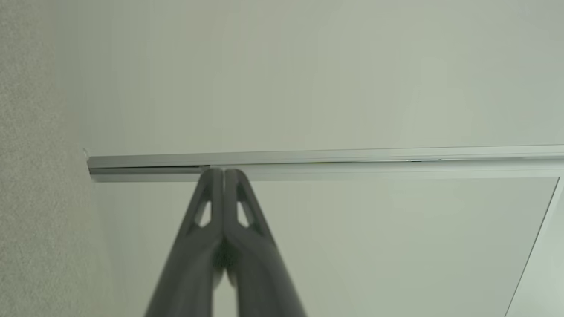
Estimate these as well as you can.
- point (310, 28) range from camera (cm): 64.3
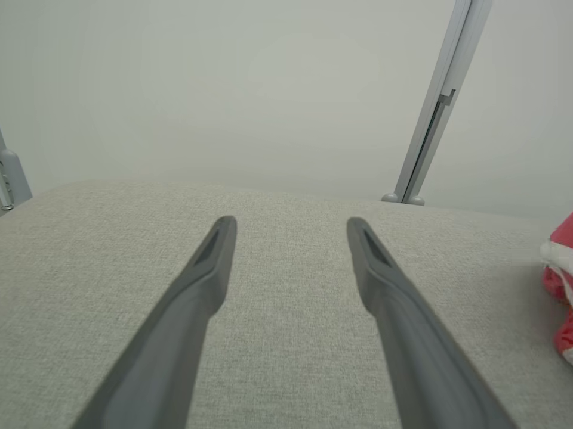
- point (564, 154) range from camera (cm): 64.4
